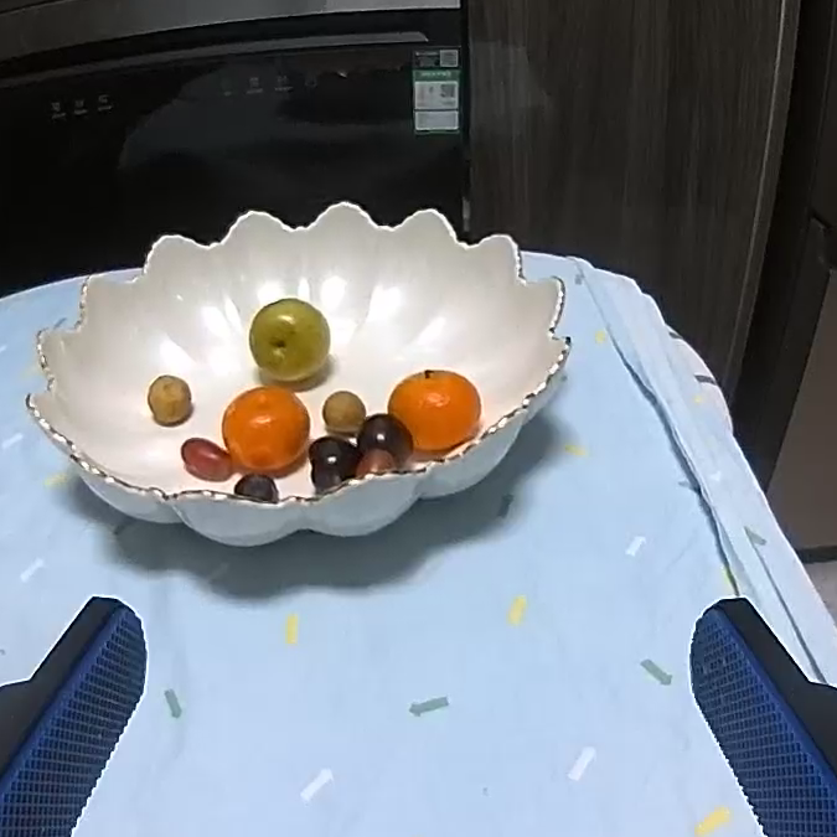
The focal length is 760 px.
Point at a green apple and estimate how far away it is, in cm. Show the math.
Pixel: (285, 335)
Edges: (249, 341), (330, 341)
Apparent span = 330 - 249 = 81 px
Actual span ~ 4.7 cm
Depth = focal length * actual span / apparent span = 760 * 4.7 / 81 = 44.1 cm
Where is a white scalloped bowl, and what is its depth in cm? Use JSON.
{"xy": [409, 296], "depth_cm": 48.7}
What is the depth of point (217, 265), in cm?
49.1
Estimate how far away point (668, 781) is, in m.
0.238
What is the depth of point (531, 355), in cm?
39.6
